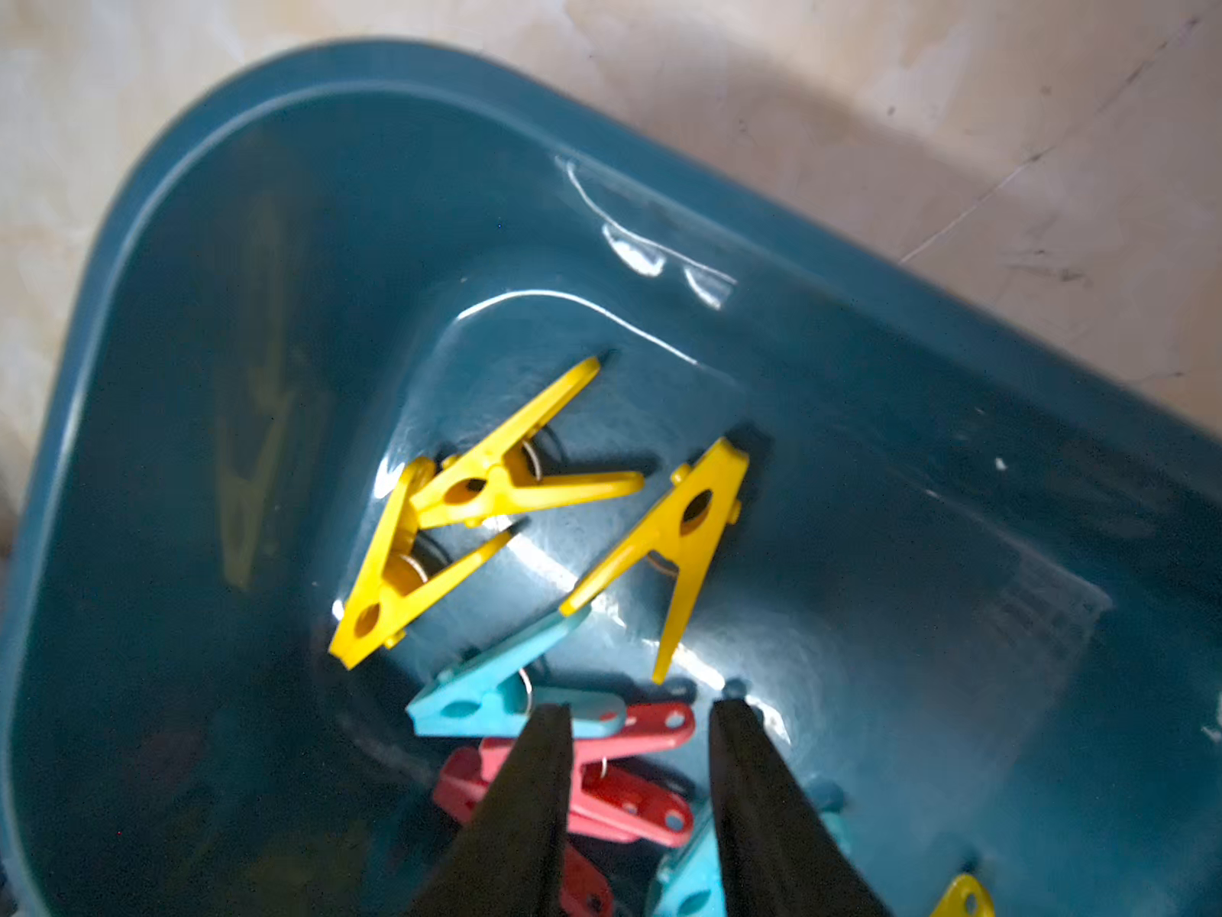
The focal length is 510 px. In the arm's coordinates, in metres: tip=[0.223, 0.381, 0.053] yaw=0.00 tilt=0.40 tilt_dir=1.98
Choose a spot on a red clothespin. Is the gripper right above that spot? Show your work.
Red clothespin: pixel (634, 801)
Going straight down, the gripper lands at: (656, 655)
Offset right in the picture ≈ -0.005 m
Offset up in the picture ≈ -0.036 m
Picture right, in the arm's axes = (cos(yaw), sin(yaw)) = (cos(0.00), sin(0.00)) = (1.000, 0.000)
Picture up, in the arm's axes = (-sin(yaw), cos(yaw)) = (0.000, 1.000)
Move = offset right * picture right + offset up * picture up = -0.005 * (1.000, 0.000) + (-0.036) * (0.000, 1.000) = (-0.005, -0.036) m
New position = tip + move = (0.223, 0.381) + (-0.005, -0.036) = (0.218, 0.345) m
Distance to move = sqrt((-0.005)^2 + (-0.036)^2) = 0.036 m
Lined up (within 0.02 m)? 0.036 >= 0.02, so no
